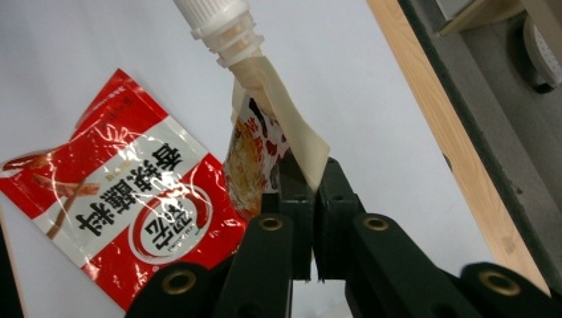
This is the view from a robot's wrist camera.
Compare the surface at 418,145 with the pouch @ 261,142: which one is closer to the camera? Answer: I'd say the pouch @ 261,142.
Which one is less deep in the scene, the surface at 247,40 or the surface at 394,45? Answer: The surface at 247,40 is nearer the lens.
Not the pixel distance, the real one: how far is the surface at 418,145 from the pouch @ 261,142? Answer: Looks like 34.3 cm.
Determine whether the surface at 97,290 or the surface at 517,121 is closer to the camera. Answer: The surface at 97,290 is closer to the camera.
How far into the scene is the surface at 438,36, counting from the camera? Answer: Its depth is about 138.7 cm.
